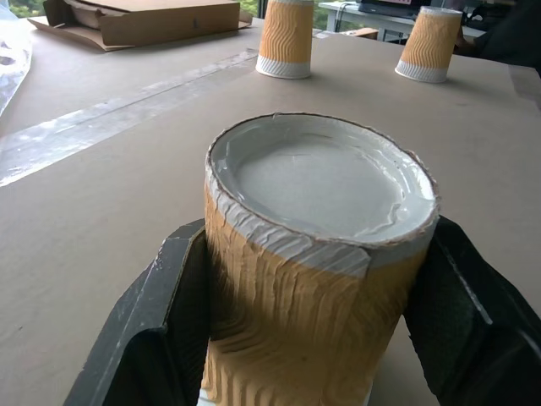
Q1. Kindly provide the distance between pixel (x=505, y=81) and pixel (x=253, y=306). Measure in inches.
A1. ~23.2 in.

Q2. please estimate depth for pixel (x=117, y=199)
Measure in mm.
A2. ~183 mm.

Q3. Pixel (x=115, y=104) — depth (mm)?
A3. ~291 mm.

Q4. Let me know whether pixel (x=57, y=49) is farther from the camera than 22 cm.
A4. Yes.

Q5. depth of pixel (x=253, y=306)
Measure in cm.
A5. ~6.9 cm.

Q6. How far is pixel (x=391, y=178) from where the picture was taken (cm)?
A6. ~8.7 cm.

